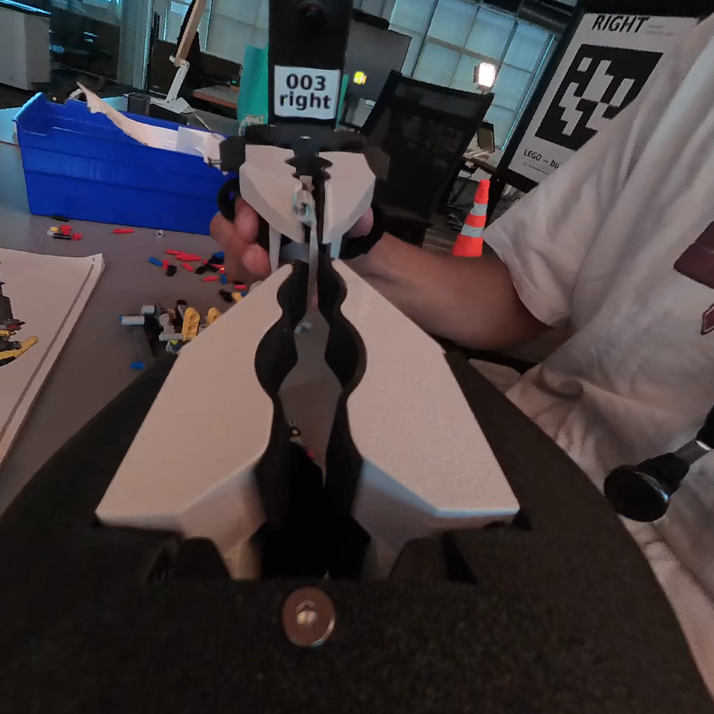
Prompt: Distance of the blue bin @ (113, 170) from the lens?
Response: 0.445 meters.

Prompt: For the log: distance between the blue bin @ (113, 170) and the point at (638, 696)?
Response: 0.556 meters.

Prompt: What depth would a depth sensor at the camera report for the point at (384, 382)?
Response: 0.091 meters.

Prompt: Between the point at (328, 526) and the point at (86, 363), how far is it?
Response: 0.205 meters.

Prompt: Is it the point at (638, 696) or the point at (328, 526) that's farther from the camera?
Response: The point at (328, 526).

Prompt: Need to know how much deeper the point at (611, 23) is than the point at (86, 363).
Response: 0.380 meters.

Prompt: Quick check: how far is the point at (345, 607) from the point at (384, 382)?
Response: 0.045 meters.

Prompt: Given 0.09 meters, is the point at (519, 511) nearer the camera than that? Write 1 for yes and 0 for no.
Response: 1

